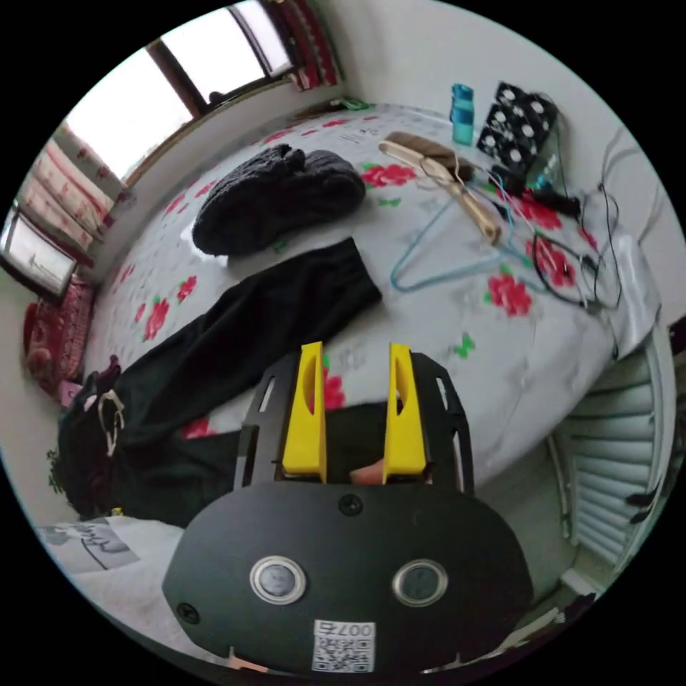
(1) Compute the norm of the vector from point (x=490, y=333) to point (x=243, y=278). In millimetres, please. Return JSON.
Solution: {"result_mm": 511}
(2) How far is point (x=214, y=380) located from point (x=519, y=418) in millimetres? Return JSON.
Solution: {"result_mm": 544}
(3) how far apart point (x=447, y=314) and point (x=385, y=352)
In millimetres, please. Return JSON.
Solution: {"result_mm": 122}
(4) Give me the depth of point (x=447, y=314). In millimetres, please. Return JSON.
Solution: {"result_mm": 298}
